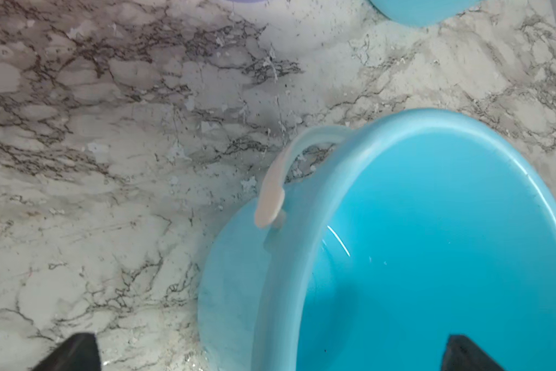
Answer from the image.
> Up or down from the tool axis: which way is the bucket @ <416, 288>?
down
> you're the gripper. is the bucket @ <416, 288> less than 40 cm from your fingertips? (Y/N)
Y
